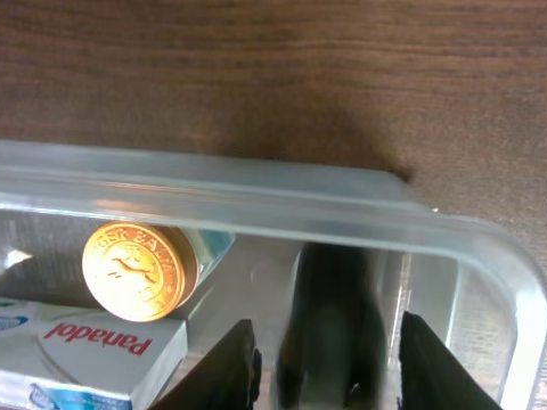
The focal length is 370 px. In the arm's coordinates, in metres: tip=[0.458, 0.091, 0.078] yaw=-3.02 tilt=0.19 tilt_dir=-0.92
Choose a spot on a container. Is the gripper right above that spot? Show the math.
Container: pixel (172, 197)
Spot straight below the gripper: (330, 229)
Offset right in the picture ≈ -0.030 m
Offset up in the picture ≈ 0.039 m
Picture right, in the arm's axes = (cos(yaw), sin(yaw)) = (cos(-3.02), sin(-3.02)) = (-0.993, -0.121)
Picture up, in the arm's axes = (-sin(yaw), cos(yaw)) = (0.121, -0.993)
Move = offset right · picture right + offset up · picture up = -0.030 · (-0.993, -0.121) + 0.039 · (0.121, -0.993) = (0.035, -0.035) m
Target = tip + move = (0.458, 0.091) + (0.035, -0.035) = (0.493, 0.056) m
Distance to move = √(0.035² + (-0.035)²) = 0.049 m
Lined up (within 0.02 m)? 0.049 ≥ 0.02, so no
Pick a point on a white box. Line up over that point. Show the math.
White box: pixel (46, 357)
Spot straight below the gripper: (330, 229)
Offset right in the picture ≈ -0.123 m
Offset up in the picture ≈ -0.049 m
Picture right, in the arm's axes = (cos(yaw), sin(yaw)) = (cos(-3.02), sin(-3.02)) = (-0.993, -0.121)
Picture up, in the arm's axes = (-sin(yaw), cos(yaw)) = (0.121, -0.993)
Move = offset right · picture right + offset up · picture up = -0.123 · (-0.993, -0.121) + (-0.049) · (0.121, -0.993) = (0.116, 0.064) m
Target = tip + move = (0.458, 0.091) + (0.116, 0.064) = (0.574, 0.155) m
Distance to move = √(0.116² + 0.064²) = 0.132 m
Lined up before moving (within 0.02 m)? 0.132 ≥ 0.02, so no
